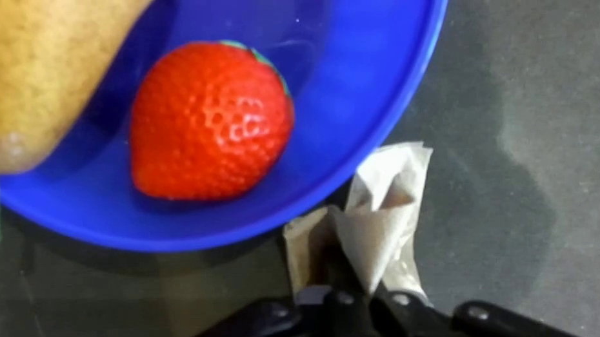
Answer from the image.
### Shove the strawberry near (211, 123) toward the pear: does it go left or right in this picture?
left

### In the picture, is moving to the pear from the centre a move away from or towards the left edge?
towards

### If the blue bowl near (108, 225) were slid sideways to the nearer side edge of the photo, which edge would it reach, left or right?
left

